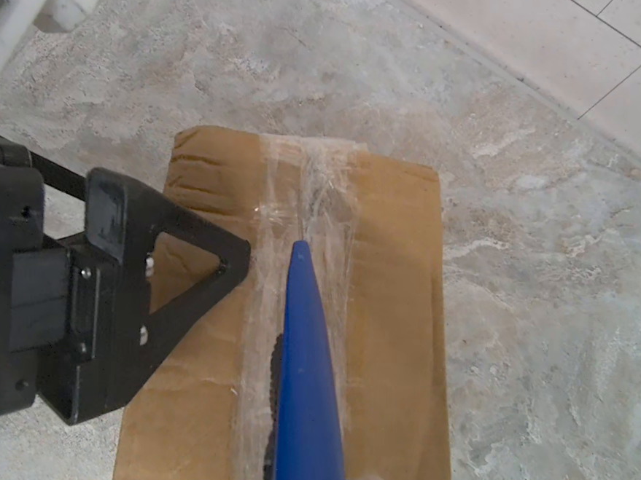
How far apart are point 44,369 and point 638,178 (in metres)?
0.538

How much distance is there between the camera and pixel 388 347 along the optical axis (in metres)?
0.206

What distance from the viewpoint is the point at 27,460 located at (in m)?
0.293

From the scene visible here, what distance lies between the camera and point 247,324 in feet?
0.640

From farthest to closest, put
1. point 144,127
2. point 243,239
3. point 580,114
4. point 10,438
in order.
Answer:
point 580,114
point 144,127
point 10,438
point 243,239

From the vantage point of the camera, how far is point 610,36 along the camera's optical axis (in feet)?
1.500

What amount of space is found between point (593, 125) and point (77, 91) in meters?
0.499

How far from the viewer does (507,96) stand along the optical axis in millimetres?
491

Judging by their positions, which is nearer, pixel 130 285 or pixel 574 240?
pixel 130 285

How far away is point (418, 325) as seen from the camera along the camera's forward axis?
8.38 inches

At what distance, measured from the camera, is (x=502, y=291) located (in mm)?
417

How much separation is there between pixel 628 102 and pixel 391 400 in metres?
0.443

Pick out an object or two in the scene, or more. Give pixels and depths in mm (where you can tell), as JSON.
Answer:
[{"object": "express box", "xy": [391, 355], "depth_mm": 205}, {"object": "clear tape", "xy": [309, 188]}]

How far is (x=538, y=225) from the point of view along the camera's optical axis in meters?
0.448

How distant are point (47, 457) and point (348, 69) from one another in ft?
1.208

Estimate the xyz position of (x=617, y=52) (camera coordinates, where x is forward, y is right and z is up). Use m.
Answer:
(0.466, 0.271, 0.160)

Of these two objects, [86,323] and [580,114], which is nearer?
[86,323]

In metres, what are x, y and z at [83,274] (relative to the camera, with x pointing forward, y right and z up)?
(0.135, -0.067, -0.009)
